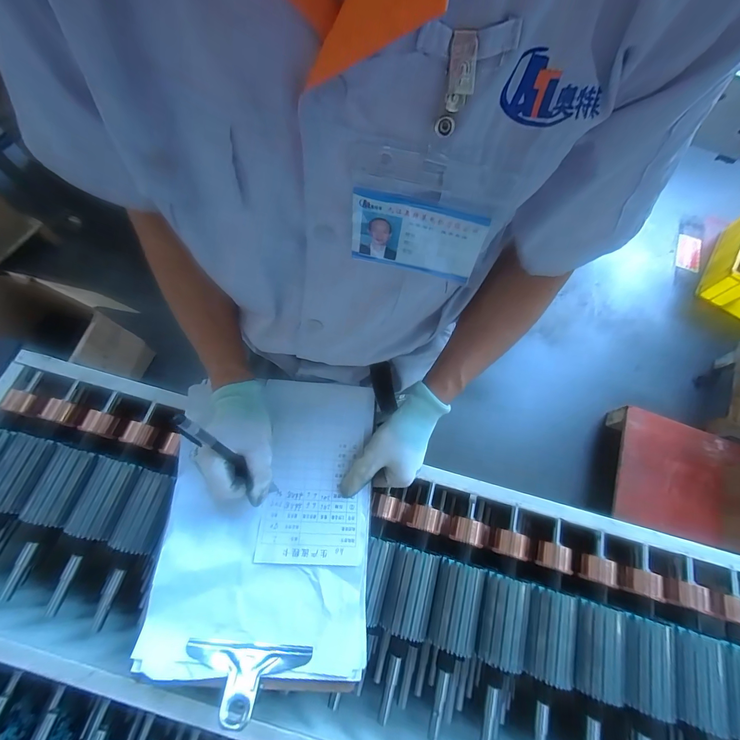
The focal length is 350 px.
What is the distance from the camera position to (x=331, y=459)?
16.47 inches

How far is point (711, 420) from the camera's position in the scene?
128.0 cm

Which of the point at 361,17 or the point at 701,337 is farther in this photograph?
the point at 701,337

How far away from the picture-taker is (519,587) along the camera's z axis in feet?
1.266

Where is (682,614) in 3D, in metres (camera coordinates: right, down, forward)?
(0.358, 0.279, 0.401)

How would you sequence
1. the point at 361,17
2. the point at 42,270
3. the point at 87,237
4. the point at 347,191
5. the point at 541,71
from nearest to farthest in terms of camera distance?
the point at 361,17 → the point at 541,71 → the point at 347,191 → the point at 42,270 → the point at 87,237

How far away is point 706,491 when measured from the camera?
1.119m

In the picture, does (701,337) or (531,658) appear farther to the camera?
(701,337)

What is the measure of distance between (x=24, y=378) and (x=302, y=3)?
21.41 inches

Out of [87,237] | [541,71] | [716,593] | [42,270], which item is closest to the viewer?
[541,71]

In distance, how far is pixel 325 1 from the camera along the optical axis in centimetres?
14.9

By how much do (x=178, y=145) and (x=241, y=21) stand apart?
0.088 m

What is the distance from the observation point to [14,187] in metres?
1.284

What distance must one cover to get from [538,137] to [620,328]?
5.122 ft

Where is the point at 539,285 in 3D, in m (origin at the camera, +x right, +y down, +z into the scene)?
(0.171, -0.085, 0.354)

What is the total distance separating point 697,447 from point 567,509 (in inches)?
45.59

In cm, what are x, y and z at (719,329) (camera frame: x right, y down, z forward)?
(143.5, -16.7, 144.4)

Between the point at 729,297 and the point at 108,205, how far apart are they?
104.60 inches

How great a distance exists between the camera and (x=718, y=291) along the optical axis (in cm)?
143.8

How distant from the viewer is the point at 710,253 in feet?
5.345

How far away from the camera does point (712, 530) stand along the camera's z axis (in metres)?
1.075

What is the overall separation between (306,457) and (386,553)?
0.464 ft

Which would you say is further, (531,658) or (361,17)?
(531,658)
